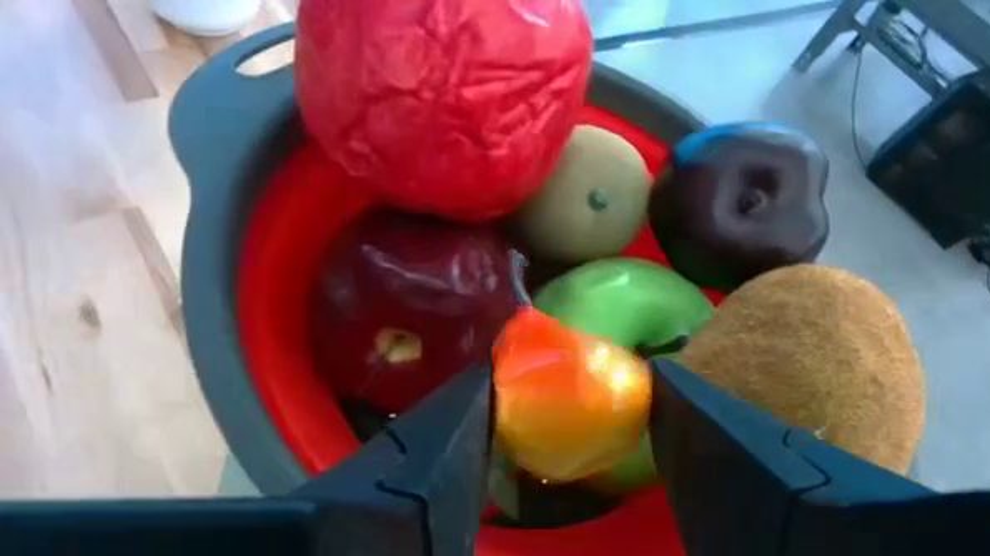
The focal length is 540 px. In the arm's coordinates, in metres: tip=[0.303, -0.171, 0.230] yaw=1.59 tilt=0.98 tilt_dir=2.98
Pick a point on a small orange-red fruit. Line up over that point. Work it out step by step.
Small orange-red fruit: pixel (568, 397)
Spot straight below the gripper: (582, 388)
Error right in the image ≈ -0.007 m
Error up in the image ≈ -0.007 m
Image right, in the arm's axes = (cos(yaw), sin(yaw)) = (cos(1.59), sin(1.59)) = (-0.019, 1.000)
Image up, in the arm's axes = (-sin(yaw), cos(yaw)) = (-1.000, -0.019)
Move = error right · image right + error up · image up = -0.007 · (-0.019, 1.000) + (-0.007) · (-1.000, -0.019) = (0.007, -0.007) m
Target = tip + move = (0.303, -0.171) + (0.007, -0.007) = (0.310, -0.178) m
Distance to move = √(0.007² + (-0.007)²) = 0.010 m
Lined up to begin with (within 0.02 m)? 0.010 < 0.02, so yes
